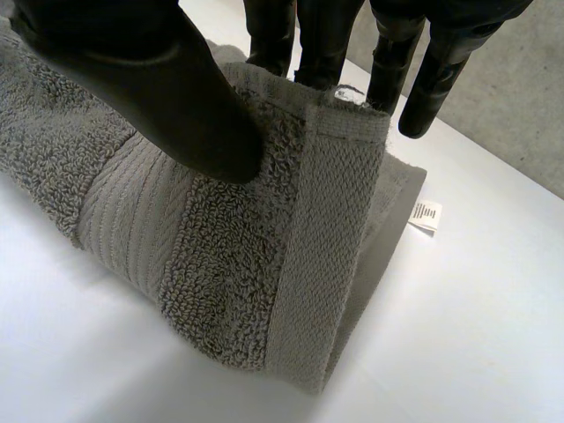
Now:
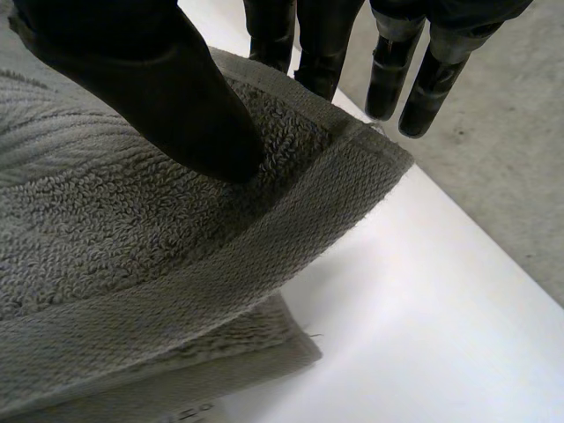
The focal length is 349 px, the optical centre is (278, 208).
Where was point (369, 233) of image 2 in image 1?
[393, 153]
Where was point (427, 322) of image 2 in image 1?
[451, 205]
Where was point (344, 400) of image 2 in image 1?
[408, 246]
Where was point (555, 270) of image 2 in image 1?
[545, 166]
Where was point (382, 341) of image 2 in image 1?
[422, 216]
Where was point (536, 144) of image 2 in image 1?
[513, 62]
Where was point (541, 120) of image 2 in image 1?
[514, 40]
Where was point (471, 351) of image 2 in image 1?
[486, 221]
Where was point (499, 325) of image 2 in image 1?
[504, 206]
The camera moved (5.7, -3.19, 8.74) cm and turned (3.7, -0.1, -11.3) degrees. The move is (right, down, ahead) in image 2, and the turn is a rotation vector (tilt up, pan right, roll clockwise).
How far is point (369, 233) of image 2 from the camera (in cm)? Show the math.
Same point in image 1: (393, 153)
Lens distortion: small
Without the rotation = (393, 153) rotated by (-3.7, 0.1, 11.3) degrees = (399, 199)
Disparity in y = 199 - 233 = -34 px
Pixels from centre = 199 - 208 = -9 px
Depth = (focal length * move down - pixels from centre * move ahead) / disparity = (349 * (-3.19) - (-9) * 8.74) / (-34) = (-1113.31 - (-78.66)) / (-34) = -1034.65 / (-34) = 30.4 cm
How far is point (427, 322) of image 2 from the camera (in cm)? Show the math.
Same point in image 1: (451, 205)
Lens distortion: small
Without the rotation = (451, 205) rotated by (-3.7, 0.1, 11.3) degrees = (448, 262)
Disparity in y = 262 - 322 = -60 px
Pixels from centre = 262 - 208 = 54 px
Depth = (focal length * move down - pixels from centre * move ahead) / disparity = (349 * (-3.19) - 54 * 8.74) / (-60) = (-1113.31 - 471.96) / (-60) = -1585.27 / (-60) = 26.4 cm
